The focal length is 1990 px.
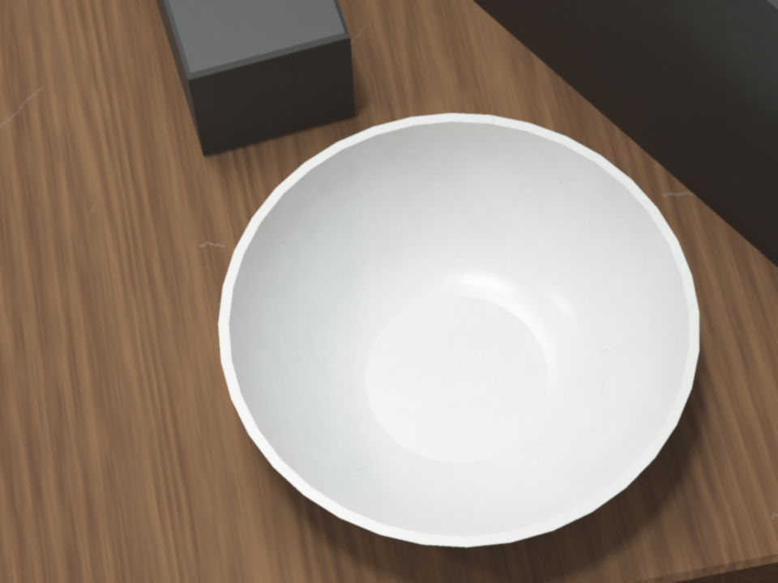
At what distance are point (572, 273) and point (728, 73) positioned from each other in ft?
0.273

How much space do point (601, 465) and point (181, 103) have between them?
19.8 centimetres

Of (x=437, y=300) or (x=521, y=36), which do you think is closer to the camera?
(x=437, y=300)

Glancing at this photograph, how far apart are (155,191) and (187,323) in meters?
0.051

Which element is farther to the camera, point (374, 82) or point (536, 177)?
point (374, 82)

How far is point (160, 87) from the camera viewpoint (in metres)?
0.682

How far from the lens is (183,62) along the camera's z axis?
62.8 centimetres

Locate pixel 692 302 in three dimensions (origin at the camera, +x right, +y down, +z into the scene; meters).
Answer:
(0.090, 0.003, 0.590)

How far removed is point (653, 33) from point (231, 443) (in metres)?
0.183

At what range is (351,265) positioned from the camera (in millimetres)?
635

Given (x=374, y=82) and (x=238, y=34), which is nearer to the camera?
(x=238, y=34)

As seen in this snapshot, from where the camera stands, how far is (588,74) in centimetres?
66.3

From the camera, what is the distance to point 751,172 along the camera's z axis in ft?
2.032

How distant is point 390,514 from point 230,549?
5.4 cm

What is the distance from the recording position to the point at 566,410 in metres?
0.620

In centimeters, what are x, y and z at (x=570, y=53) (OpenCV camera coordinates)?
(6.0, -7.9, 66.4)

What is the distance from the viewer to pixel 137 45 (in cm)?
69.0

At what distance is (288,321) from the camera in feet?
2.034

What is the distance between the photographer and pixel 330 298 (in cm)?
63.2

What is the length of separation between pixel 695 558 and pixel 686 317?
0.075 meters

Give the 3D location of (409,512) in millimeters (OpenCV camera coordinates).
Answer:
(6, 66, 593)
